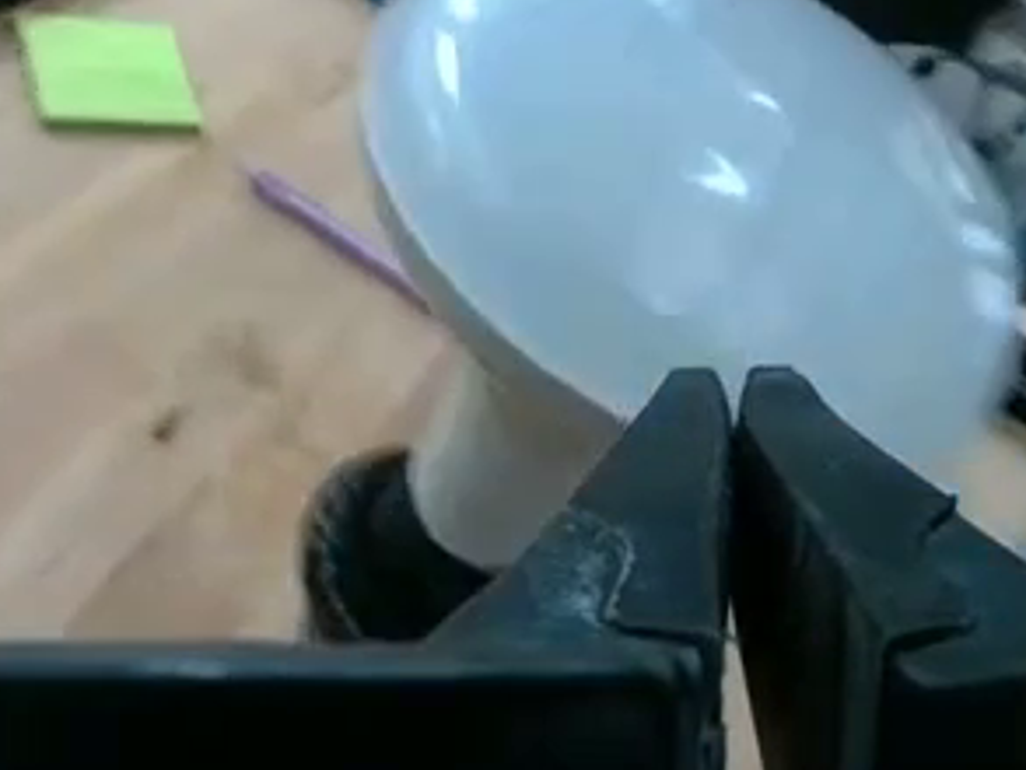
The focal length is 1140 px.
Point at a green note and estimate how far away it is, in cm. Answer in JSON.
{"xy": [106, 75], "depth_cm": 55.7}
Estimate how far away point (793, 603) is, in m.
0.079
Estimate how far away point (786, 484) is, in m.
0.079
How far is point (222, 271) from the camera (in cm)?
51.4
